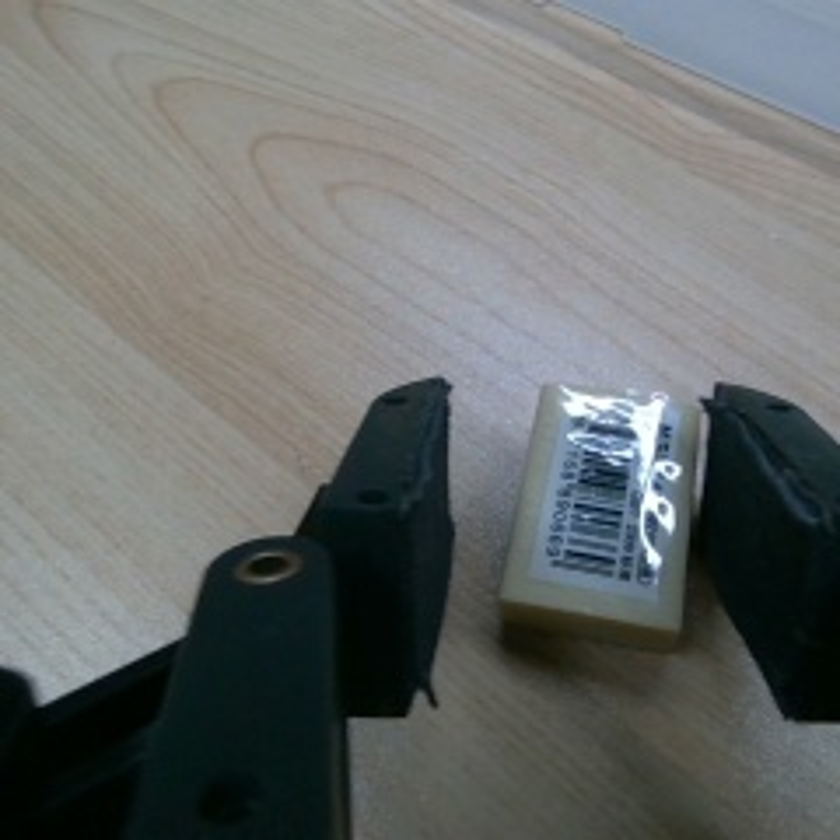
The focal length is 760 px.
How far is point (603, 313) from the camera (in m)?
0.129
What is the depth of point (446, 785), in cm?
9.4
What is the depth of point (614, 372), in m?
0.123
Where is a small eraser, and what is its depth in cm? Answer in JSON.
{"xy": [603, 509], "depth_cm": 10.0}
